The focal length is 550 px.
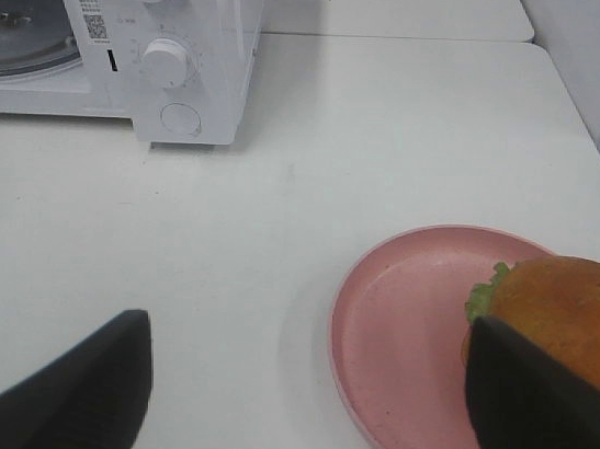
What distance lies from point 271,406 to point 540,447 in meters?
0.282

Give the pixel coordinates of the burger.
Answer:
(576,314)

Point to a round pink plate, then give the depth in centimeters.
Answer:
(403, 345), 37.8 centimeters

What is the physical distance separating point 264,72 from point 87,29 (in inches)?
8.77

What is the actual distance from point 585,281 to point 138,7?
0.355 meters

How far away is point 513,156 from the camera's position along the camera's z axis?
0.520 meters

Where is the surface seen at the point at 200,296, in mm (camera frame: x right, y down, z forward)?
(-74, 53, 413)

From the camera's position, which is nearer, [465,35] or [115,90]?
[115,90]

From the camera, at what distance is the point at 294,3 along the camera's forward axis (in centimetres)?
72.1

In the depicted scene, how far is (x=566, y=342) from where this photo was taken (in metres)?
0.260

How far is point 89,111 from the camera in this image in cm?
49.4

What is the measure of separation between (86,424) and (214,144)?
1.434ft

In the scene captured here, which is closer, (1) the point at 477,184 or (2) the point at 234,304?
(2) the point at 234,304

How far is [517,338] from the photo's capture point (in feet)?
0.347

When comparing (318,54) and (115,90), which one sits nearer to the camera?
(115,90)

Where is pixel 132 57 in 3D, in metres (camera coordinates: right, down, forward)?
(-0.135, -0.135, 0.446)

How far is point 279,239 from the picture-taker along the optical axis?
1.478 feet

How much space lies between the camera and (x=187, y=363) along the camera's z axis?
377 millimetres

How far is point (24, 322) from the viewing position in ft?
1.314
